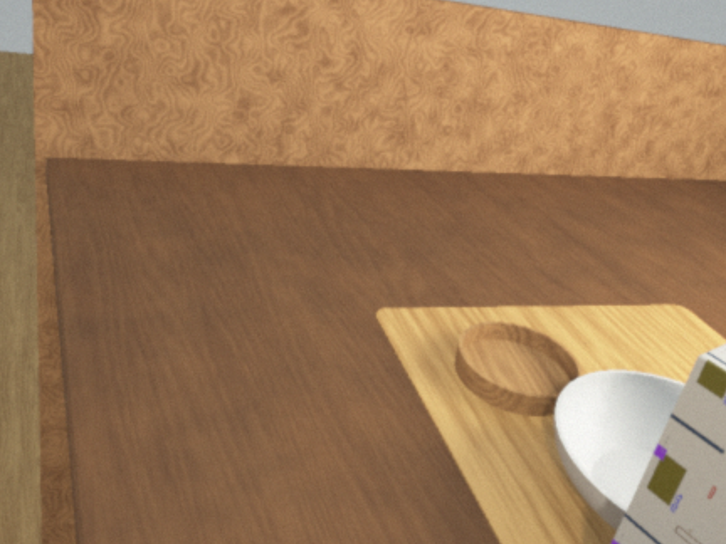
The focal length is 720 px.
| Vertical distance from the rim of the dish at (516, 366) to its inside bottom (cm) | 1.5 |
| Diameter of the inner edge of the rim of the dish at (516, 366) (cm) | 9.1 |
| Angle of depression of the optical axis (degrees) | 28 |
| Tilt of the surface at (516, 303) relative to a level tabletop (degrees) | 3 |
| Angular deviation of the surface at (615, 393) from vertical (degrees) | 31 |
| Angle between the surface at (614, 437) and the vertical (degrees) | 56 |
